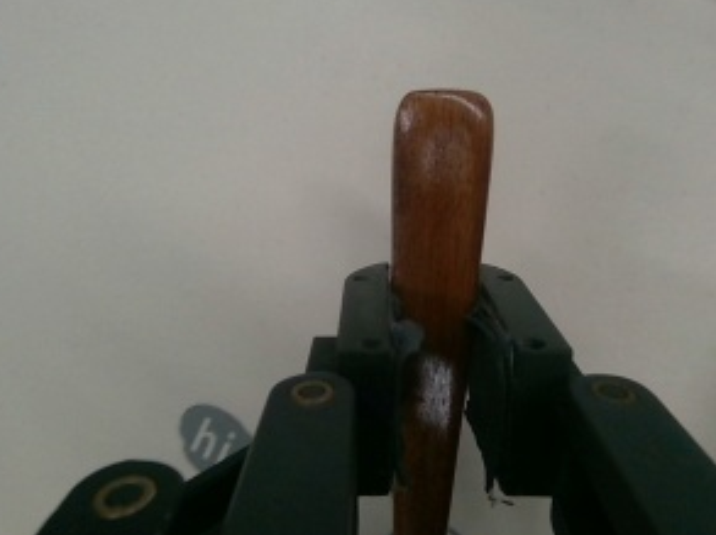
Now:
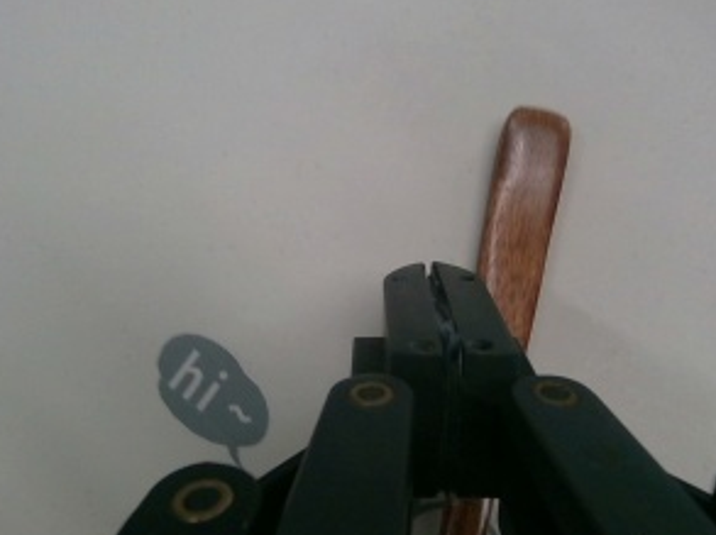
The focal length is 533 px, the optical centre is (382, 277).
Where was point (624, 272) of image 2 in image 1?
[561, 298]
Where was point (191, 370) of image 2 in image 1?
[206, 434]
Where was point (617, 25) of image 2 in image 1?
[534, 48]
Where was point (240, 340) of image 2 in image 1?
[241, 404]
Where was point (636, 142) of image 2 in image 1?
[563, 168]
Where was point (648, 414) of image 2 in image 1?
hidden
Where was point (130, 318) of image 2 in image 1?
[152, 396]
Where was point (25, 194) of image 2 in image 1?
[51, 299]
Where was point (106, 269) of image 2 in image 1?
[126, 356]
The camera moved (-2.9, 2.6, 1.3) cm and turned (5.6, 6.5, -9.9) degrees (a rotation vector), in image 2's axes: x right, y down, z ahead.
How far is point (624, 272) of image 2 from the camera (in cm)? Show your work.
Match in image 1: (561, 298)
Lens distortion: small
With the camera's turn undone = (561, 298) rotated by (-5.6, -6.5, 9.9) degrees = (487, 374)
Disparity in x = 487 - 624 = -137 px
Pixels from centre = 487 - 382 = 105 px
Depth = (focal length × move right - pixels from centre × move ahead) / disparity = (533 × (-2.9) - 105 × 1.3) / (-137) = (-1545.7 - 136.5) / (-137) = -1682.2 / (-137) = 12.3 cm
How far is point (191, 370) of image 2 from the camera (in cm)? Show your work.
Match in image 1: (206, 434)
Lens distortion: small
With the camera's turn undone = (206, 434) rotated by (-5.6, -6.5, 9.9) degrees = (97, 460)
Disparity in x = 97 - 191 = -94 px
Pixels from centre = 97 - 382 = -285 px
Depth = (focal length × move right - pixels from centre × move ahead) / disparity = (533 × (-2.9) - (-285) × 1.3) / (-94) = (-1545.7 - (-370.5)) / (-94) = -1175.2 / (-94) = 12.5 cm
